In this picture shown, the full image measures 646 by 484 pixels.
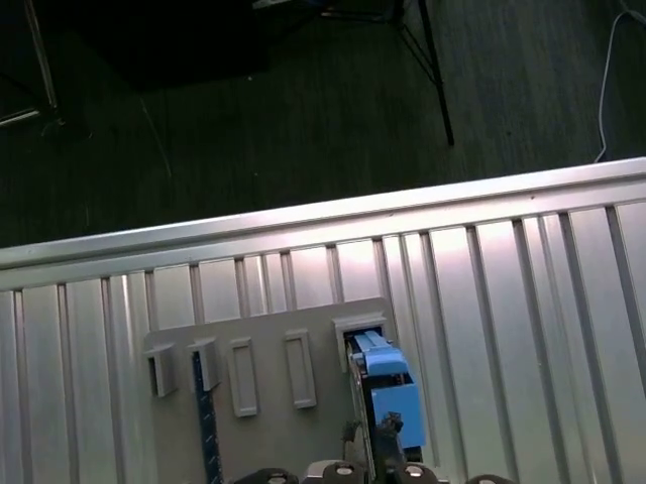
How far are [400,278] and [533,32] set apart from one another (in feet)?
3.850

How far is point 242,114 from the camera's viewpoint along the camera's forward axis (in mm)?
1157

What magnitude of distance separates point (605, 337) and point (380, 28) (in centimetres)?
111.0

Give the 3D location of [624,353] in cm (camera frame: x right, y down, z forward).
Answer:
(24.9, 8.8, 32.6)

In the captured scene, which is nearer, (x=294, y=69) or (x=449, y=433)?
(x=449, y=433)

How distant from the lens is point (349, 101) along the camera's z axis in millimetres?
1149

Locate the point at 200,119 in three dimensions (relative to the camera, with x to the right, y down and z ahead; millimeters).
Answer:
(-357, -370, 1160)

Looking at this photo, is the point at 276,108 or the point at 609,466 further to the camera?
the point at 276,108

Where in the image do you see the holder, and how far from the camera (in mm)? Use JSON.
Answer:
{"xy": [243, 378], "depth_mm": 315}

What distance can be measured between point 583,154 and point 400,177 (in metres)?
0.517

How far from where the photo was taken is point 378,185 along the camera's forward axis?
3.638 feet

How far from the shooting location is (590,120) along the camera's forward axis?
111.3cm

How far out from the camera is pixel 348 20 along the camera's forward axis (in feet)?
3.836

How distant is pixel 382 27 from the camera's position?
1171mm

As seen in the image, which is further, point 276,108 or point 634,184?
point 276,108

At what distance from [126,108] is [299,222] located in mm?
1078

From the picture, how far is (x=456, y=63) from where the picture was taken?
3.748 ft

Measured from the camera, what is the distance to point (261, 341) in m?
0.322
